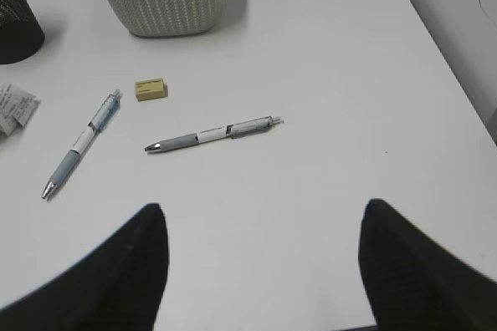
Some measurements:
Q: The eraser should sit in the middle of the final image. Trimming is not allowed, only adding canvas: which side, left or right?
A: Left.
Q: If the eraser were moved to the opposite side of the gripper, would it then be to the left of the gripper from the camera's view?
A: No.
